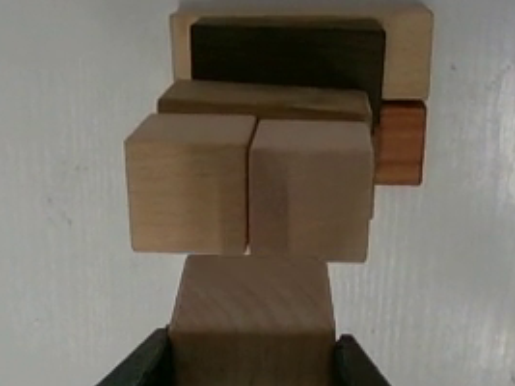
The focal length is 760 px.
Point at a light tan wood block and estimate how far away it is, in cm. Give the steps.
Position in the image: (251, 329)
Edges: (174, 355), (330, 355)
Span in the image = 330 - 174 = 156 px
Physical span: about 2.8 cm
Distance = focal length * physical span / span in the image = 760 * 2.8 / 156 = 13.6 cm
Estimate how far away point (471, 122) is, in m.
0.28
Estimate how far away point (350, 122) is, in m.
0.20
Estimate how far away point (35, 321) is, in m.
0.32
